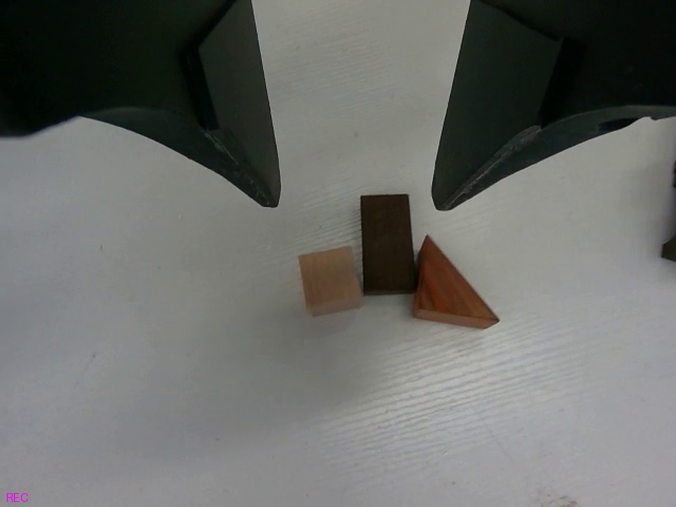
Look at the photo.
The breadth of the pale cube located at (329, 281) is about 30 millimeters.
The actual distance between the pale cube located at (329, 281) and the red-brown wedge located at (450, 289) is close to 63 millimeters.
